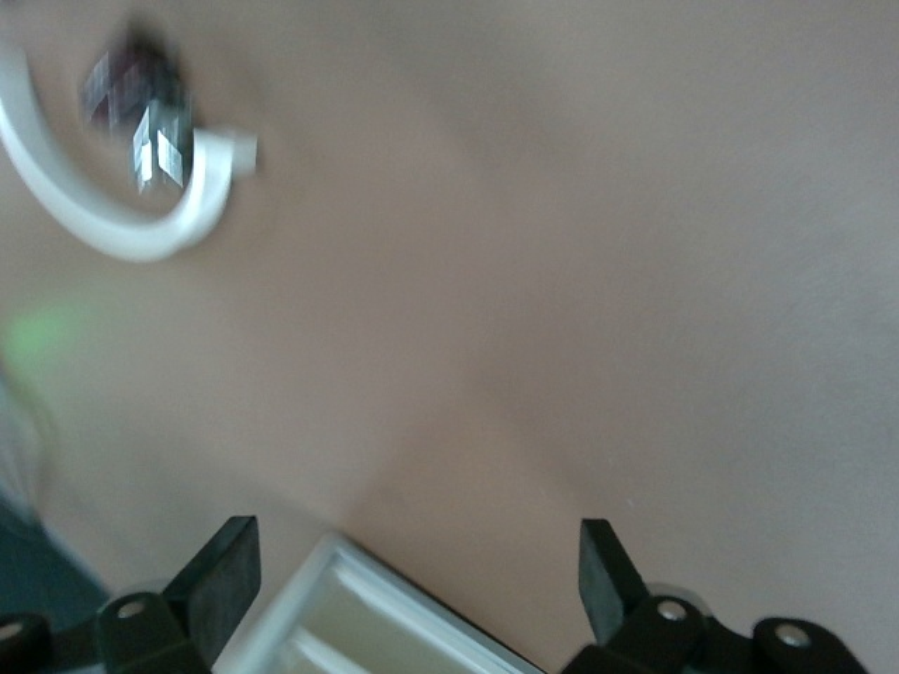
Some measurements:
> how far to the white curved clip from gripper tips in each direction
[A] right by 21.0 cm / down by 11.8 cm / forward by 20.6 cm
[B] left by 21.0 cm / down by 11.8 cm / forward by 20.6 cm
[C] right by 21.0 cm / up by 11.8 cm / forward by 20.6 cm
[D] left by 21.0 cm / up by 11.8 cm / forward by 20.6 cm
D
